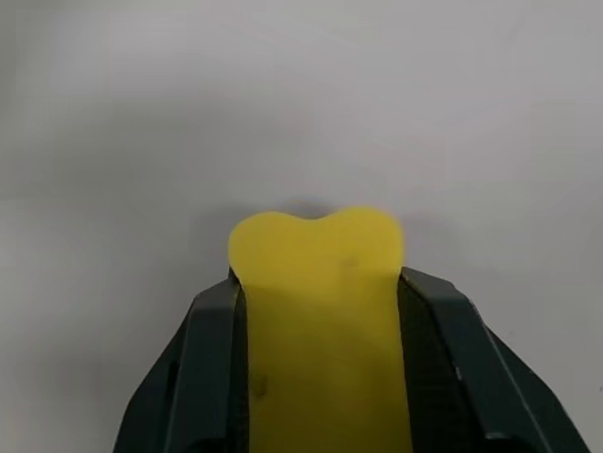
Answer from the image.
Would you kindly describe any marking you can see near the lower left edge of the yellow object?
There is a small dark smudge on it.
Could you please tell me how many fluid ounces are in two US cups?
16 fluid ounces
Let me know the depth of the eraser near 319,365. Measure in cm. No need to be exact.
approximately 9 cm
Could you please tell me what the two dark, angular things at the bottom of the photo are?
Gripper fingers
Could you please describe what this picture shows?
A yellow object with a rounded, two-lobed end is held between two black gripper fingers in front of a plain, pale grey-white surface.
